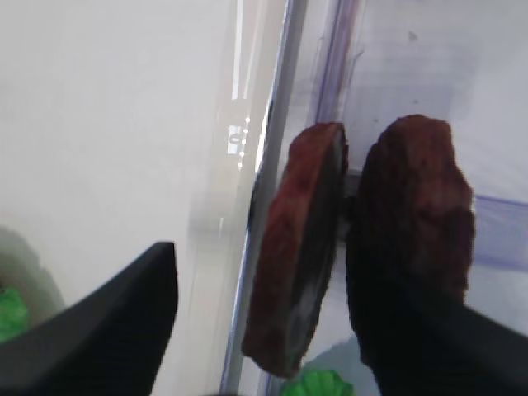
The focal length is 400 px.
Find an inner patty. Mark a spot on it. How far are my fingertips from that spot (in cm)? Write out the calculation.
Where the fingertips would meet: at (264, 267), depth ≈ 12.2 cm
Inner patty: at (294, 247), depth ≈ 11.3 cm
Forward = object depth - fingertip depth = 11.3 - 12.2 = -0.9 cm
Right of the fingertips ≈ 0.8 cm
Down from the fingertips ≈ -0.8 cm
Total distance = √(forward² + right² + down²) = √((-0.9)² + 0.8² + (-0.8)²) = 1.4 cm
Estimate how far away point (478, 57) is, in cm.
18.9
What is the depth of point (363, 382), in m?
0.217
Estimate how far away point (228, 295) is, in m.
0.208
